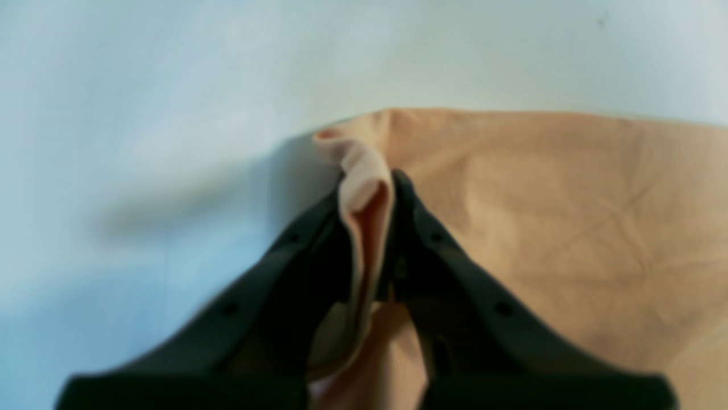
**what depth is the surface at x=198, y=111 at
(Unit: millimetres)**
Depth: 127 millimetres.

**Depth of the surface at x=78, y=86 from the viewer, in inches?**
About 4.6 inches from the camera.

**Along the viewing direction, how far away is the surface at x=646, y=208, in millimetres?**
It's roughly 151 millimetres from the lens.

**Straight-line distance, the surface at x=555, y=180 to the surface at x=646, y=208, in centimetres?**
Best guess: 5.1 centimetres.

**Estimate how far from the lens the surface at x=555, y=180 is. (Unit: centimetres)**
Around 14.5 centimetres.

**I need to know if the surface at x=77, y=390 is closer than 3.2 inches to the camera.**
Yes.

